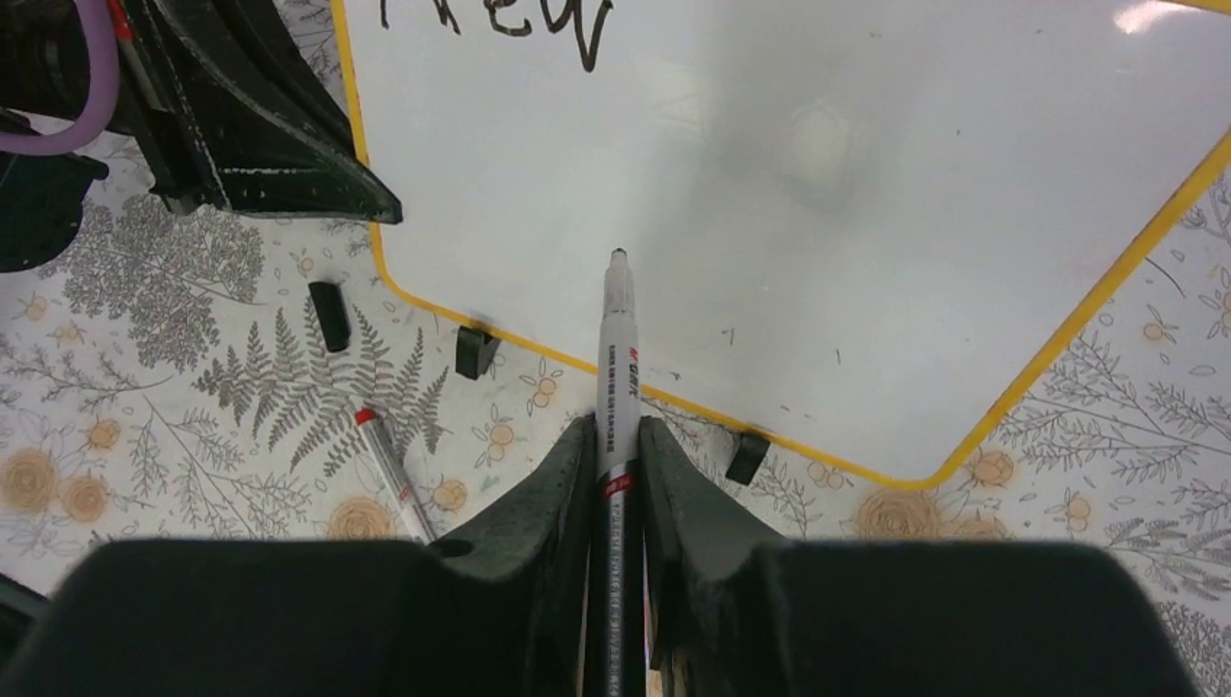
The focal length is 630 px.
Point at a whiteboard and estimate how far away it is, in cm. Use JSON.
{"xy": [874, 173], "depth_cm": 20.8}
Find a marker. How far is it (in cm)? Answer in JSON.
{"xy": [622, 555], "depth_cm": 11.1}
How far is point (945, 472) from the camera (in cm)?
27.4
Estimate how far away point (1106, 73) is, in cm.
16.8
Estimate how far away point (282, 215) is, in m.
0.297
